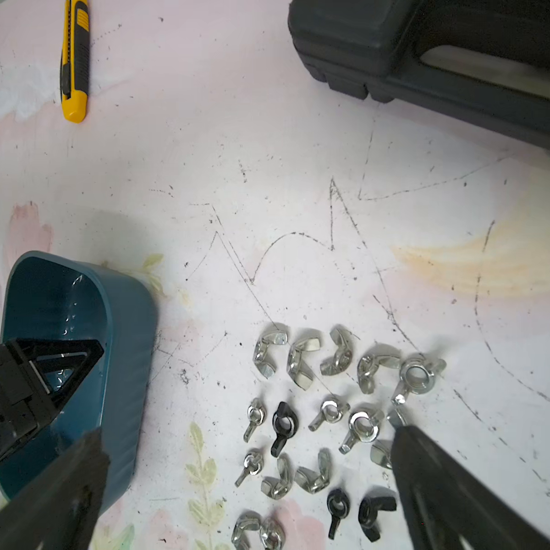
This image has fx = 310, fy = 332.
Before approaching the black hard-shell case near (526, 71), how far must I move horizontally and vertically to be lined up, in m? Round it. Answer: Move 0.16 meters right and 0.10 meters up to align with the black hard-shell case near (526, 71).
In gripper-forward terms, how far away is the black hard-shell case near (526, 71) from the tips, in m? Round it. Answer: 0.15 meters from the fingertips.
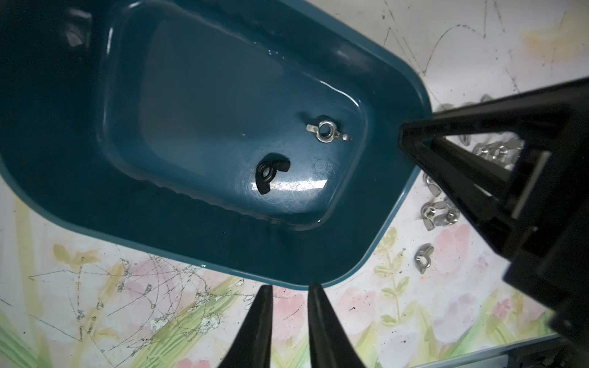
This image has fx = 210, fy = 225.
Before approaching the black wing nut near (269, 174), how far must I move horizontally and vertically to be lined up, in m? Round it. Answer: Move 0.02 meters left and 0.00 meters up to align with the black wing nut near (269, 174).
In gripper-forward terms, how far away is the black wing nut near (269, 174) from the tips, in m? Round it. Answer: 0.12 meters from the fingertips.
